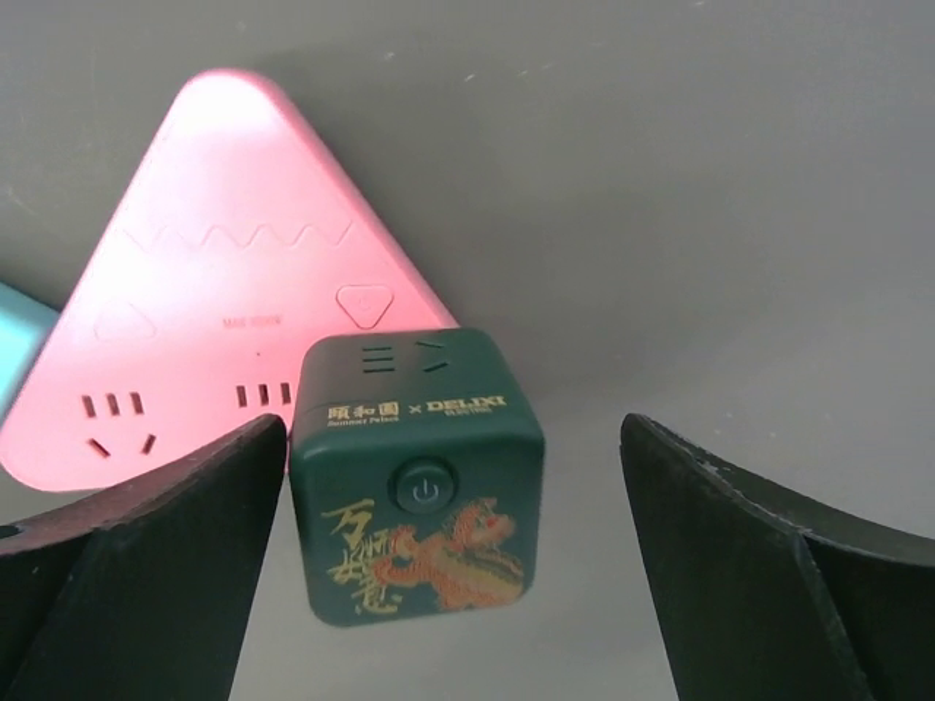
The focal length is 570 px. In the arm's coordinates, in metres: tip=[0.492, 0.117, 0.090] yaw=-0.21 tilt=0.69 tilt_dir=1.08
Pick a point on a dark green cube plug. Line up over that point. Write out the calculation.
Dark green cube plug: pixel (417, 456)
Going straight down, the gripper lands at: (453, 432)
Offset right in the image ≈ -0.013 m
Offset up in the image ≈ 0.004 m
Image right, in the arm's axes = (cos(yaw), sin(yaw)) = (cos(-0.21), sin(-0.21)) = (0.978, -0.208)
Image up, in the arm's axes = (-sin(yaw), cos(yaw)) = (0.208, 0.978)
Move = offset right × image right + offset up × image up = -0.013 × (0.978, -0.208) + 0.004 × (0.208, 0.978) = (-0.012, 0.007) m
New position = tip + move = (0.492, 0.117) + (-0.012, 0.007) = (0.480, 0.124) m
Length of the move = √((-0.012)² + 0.007²) = 0.014 m
Lined up before moving (within 0.02 m)? 0.014 < 0.02, so yes
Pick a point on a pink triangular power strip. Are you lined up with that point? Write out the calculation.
Pink triangular power strip: pixel (241, 251)
Going straight down, the gripper lands at: (453, 432)
Offset right in the image ≈ -0.053 m
Offset up in the image ≈ 0.045 m
Image right, in the arm's axes = (cos(yaw), sin(yaw)) = (cos(-0.21), sin(-0.21)) = (0.978, -0.208)
Image up, in the arm's axes = (-sin(yaw), cos(yaw)) = (0.208, 0.978)
Move = offset right × image right + offset up × image up = -0.053 × (0.978, -0.208) + 0.045 × (0.208, 0.978) = (-0.042, 0.055) m
New position = tip + move = (0.492, 0.117) + (-0.042, 0.055) = (0.450, 0.172) m
Length of the move = √((-0.042)² + 0.055²) = 0.069 m
Lined up (within 0.02 m)? 0.069 ≥ 0.02, so no
